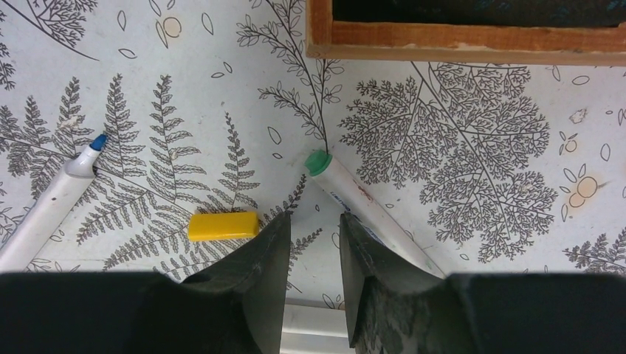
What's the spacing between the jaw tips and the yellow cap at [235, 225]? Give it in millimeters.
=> The yellow cap at [235, 225] is 36 mm away.
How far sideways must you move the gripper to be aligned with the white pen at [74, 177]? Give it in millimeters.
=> 99 mm left or so.
